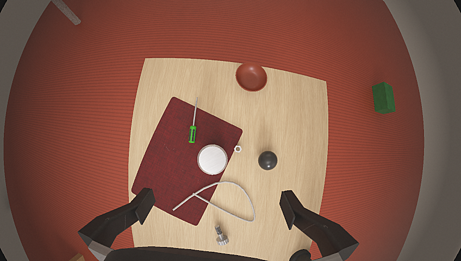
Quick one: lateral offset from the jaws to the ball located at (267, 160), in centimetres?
Looks like 11.1 cm right.
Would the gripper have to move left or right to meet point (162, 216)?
It's left for point (162, 216).
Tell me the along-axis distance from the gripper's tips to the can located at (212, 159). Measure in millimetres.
Looks like 224 mm.
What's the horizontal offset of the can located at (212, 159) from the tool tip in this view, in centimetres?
Roughly 2.8 cm left for the can located at (212, 159).
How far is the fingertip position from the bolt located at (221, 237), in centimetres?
I'd put it at 42.2 cm.
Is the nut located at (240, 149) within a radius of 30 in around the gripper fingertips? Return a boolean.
true
